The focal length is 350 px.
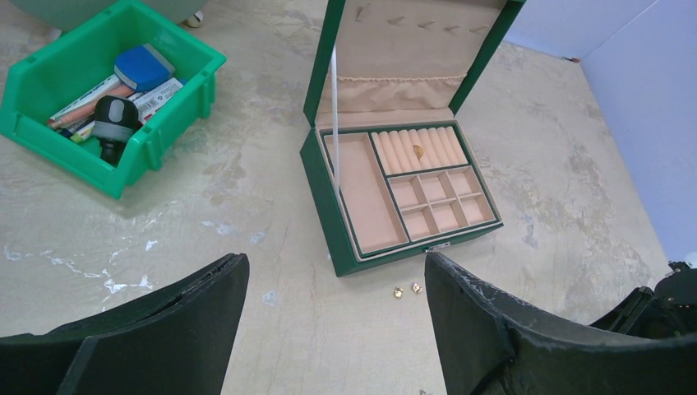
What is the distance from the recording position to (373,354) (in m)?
0.400

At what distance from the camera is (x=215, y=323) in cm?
11.1

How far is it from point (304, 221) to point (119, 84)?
25.7 cm

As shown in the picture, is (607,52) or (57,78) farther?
(607,52)

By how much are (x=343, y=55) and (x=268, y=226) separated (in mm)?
208

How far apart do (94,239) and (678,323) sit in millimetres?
592

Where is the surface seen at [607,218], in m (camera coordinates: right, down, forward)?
(0.482, 0.033, 0.663)

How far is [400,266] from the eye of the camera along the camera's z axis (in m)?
0.457

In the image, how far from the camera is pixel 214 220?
0.392 meters

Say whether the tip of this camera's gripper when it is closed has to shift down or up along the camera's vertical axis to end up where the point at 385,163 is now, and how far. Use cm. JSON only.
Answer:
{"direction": "up", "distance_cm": 7.2}

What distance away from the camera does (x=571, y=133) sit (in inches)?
28.79

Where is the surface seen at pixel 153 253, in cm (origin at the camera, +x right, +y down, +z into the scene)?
(-20.4, 5.3, 35.6)

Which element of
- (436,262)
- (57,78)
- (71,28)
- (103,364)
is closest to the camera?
(103,364)

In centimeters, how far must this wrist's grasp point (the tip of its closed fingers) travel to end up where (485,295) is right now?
6.9

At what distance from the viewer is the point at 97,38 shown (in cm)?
35.5

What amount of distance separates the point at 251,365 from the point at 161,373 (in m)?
0.302

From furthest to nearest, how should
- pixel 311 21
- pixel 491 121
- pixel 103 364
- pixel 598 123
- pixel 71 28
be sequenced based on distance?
pixel 598 123 → pixel 491 121 → pixel 311 21 → pixel 71 28 → pixel 103 364

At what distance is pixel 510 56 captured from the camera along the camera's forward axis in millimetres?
763

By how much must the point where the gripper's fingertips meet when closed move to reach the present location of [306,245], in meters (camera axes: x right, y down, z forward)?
(-0.048, 0.028, 0.273)

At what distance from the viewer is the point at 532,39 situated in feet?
2.652

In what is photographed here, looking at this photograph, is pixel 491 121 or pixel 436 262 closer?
pixel 436 262

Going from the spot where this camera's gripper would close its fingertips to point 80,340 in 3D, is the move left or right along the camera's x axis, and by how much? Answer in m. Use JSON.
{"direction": "left", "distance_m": 0.038}

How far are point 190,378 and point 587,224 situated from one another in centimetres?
71.2

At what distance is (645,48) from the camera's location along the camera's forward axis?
76.6cm

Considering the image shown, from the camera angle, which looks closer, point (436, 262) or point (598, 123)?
point (436, 262)

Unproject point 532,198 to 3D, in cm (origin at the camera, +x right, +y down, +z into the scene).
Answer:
(30.6, -0.4, 60.3)

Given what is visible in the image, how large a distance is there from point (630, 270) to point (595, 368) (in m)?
0.750
